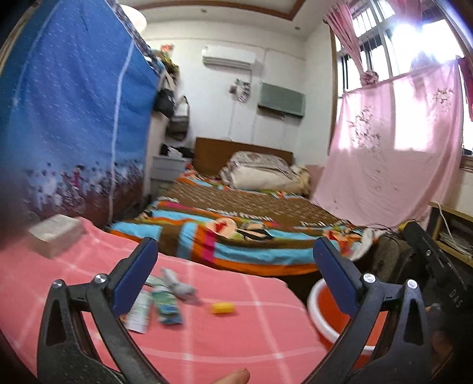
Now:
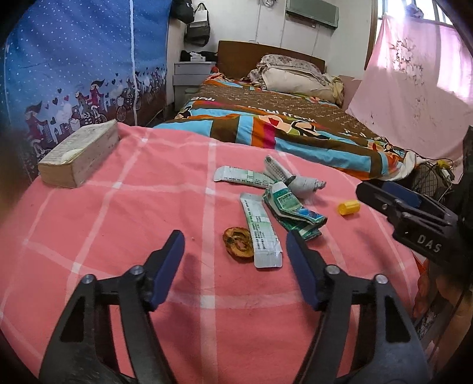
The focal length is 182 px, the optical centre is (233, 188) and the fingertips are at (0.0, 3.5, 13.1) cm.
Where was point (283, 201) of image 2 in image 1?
[158, 298]
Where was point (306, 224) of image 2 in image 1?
[163, 314]
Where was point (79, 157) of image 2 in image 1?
[54, 240]
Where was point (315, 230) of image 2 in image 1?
[174, 319]
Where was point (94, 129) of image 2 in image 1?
[66, 221]
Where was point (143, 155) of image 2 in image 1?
[92, 251]
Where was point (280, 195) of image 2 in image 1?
[158, 295]
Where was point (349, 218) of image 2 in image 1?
[224, 316]
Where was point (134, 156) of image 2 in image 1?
[87, 250]
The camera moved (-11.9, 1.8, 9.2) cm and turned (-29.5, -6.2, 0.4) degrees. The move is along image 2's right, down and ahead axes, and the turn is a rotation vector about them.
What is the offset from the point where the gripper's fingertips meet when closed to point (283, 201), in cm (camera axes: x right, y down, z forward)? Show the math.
Same point in image 1: (158, 298)
Lens distortion: too large to triangulate
Depth by eye: about 15.9 cm
Right of the camera = (x - centre x) * depth / focal length = (283 - 233) * 15.9 / 182 = 4.4 cm
Down from the camera = (y - centre y) * depth / focal length = (201 - 188) * 15.9 / 182 = 1.1 cm
Offset = (right, down, depth) - fingertips = (4.4, 1.1, 15.9) - (0.0, 3.5, 13.1) = (4.4, -2.4, 2.8) cm
Would the fingertips close on that exact spot? no
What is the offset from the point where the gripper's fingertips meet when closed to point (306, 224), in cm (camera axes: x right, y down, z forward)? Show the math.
Same point in image 1: (163, 314)
Lens distortion: too large to triangulate
Depth by eye: about 14.2 cm
Right of the camera: about 6.1 cm
Down from the camera: about 3.0 cm
Offset = (right, down, depth) - fingertips = (6.1, 3.0, 14.2) - (0.0, 3.5, 13.1) = (6.1, -0.5, 1.1) cm
Would the fingertips close on that exact spot? no
